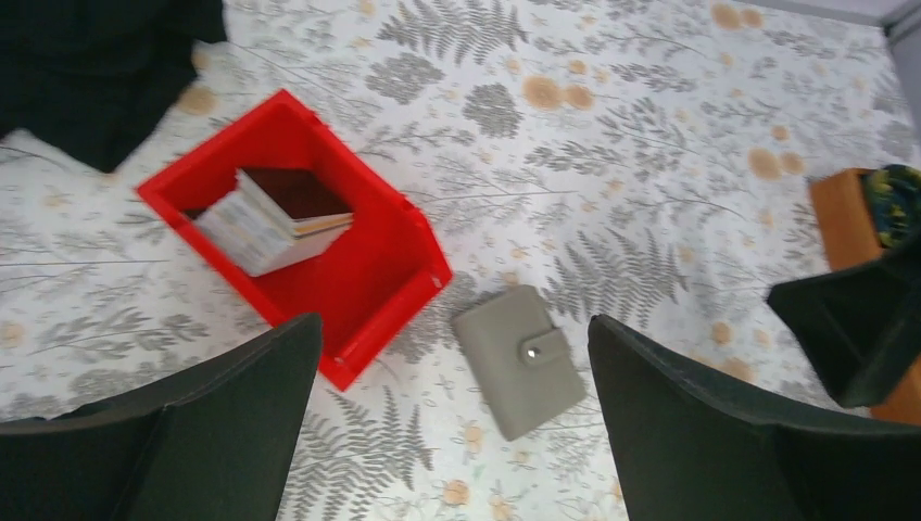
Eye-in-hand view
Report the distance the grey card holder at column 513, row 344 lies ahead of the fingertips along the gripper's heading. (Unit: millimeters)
108
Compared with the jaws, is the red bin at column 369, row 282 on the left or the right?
left
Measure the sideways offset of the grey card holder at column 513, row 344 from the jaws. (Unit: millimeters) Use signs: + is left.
-42
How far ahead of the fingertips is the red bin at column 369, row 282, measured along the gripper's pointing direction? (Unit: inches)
5.9
